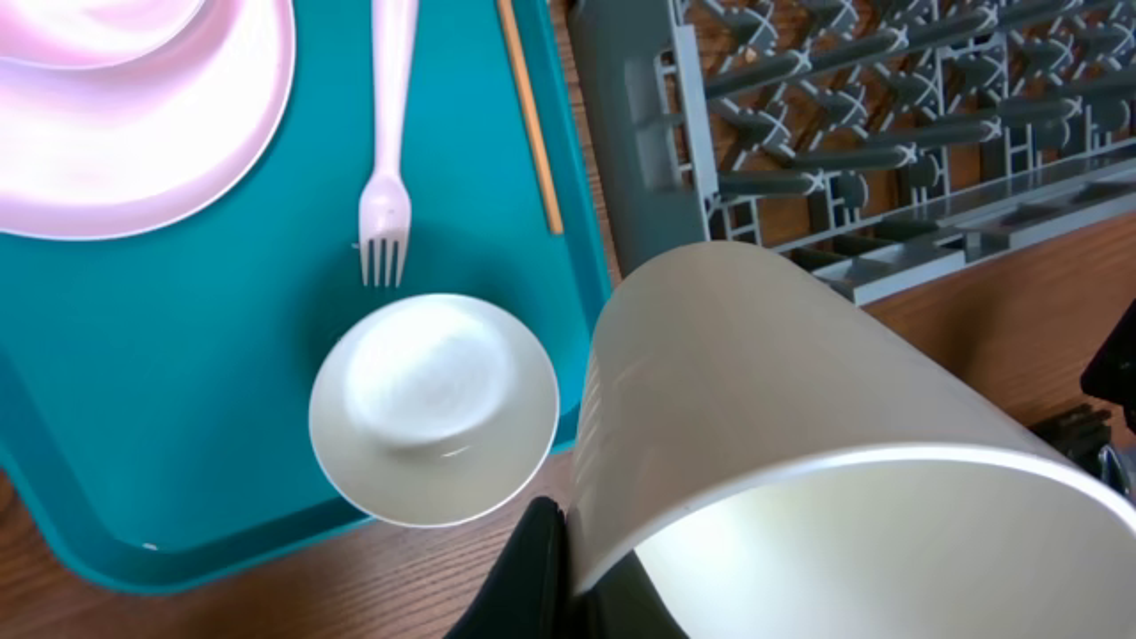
Query: Can I get the width of the white bowl @ (435, 398)? [cm]
Result: 11.7 cm
Query: Along the viewing direction, how far away is the teal tray @ (171, 327)? [cm]
Result: 27.8 cm
Query: If you measured straight from the fork @ (384, 203) to the teal tray @ (171, 327) with a ruler, what would you get? [cm]
Result: 11.9 cm
